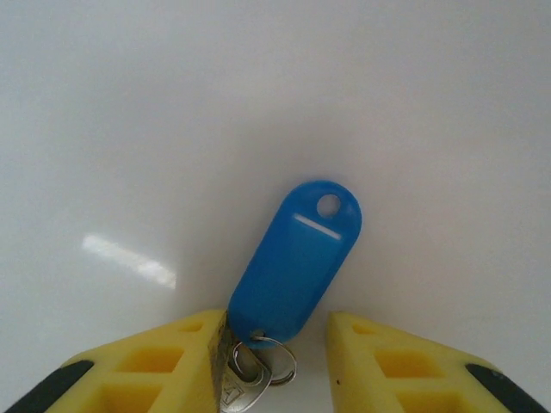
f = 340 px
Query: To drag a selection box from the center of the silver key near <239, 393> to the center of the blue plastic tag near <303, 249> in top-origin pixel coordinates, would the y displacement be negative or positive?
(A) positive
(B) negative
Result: (B)
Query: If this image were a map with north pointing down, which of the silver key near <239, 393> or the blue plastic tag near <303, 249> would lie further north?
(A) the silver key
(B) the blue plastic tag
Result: (A)
